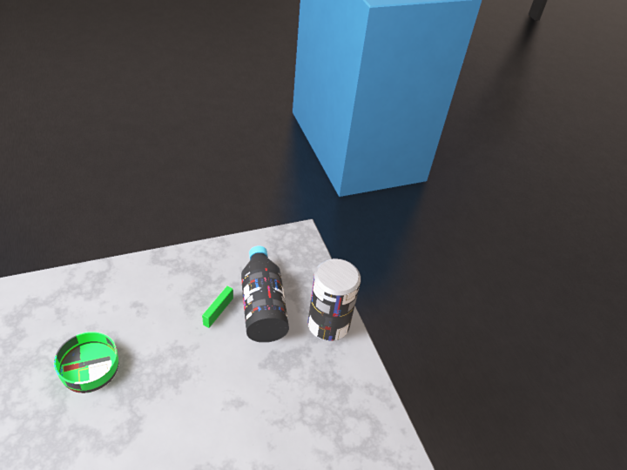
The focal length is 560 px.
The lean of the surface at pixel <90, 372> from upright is 90 degrees.
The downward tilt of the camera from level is 46 degrees.
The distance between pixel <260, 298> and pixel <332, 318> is 4 in.
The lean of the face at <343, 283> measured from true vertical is 90 degrees.
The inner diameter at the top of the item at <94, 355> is 3 in.
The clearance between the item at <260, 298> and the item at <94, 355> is 7 in.
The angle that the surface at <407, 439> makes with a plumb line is 90 degrees.
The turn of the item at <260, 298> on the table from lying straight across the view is 81 degrees.
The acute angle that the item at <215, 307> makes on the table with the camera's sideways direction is 62 degrees.
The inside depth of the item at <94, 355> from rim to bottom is 1 in.
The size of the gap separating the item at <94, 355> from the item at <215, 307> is 5 in.
